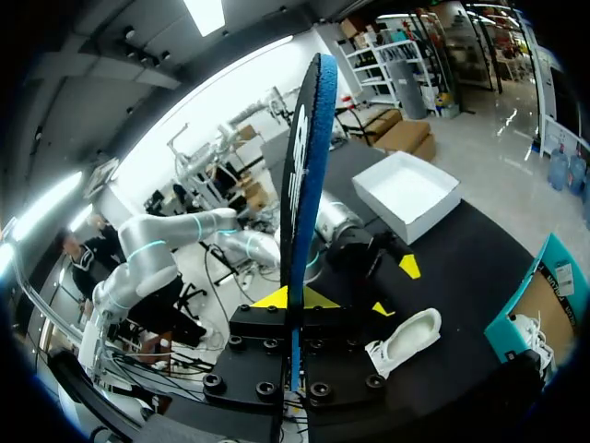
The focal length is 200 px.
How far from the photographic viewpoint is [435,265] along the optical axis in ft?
1.539

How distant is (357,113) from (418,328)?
16.003ft

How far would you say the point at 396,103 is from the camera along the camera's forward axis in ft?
10.616

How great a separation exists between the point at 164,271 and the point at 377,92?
5798 mm

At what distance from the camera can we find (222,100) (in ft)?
12.228

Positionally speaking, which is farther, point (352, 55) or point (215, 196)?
point (352, 55)

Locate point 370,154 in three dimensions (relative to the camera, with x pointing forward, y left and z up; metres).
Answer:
(1.095, -0.450, 0.385)

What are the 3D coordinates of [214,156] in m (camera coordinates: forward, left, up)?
(1.644, 0.765, 0.568)

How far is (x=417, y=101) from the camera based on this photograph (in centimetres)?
245.3

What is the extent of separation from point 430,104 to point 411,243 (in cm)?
340.1

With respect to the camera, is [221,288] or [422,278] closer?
[422,278]

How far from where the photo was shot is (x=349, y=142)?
4.428 feet

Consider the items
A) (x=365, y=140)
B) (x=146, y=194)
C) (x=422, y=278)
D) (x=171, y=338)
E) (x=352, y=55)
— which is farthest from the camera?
(x=146, y=194)

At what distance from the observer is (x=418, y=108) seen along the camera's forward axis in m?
2.534

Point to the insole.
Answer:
(300,185)

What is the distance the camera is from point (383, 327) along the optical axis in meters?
0.436

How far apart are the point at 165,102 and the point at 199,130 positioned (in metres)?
1.193

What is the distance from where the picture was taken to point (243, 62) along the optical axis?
330.8cm
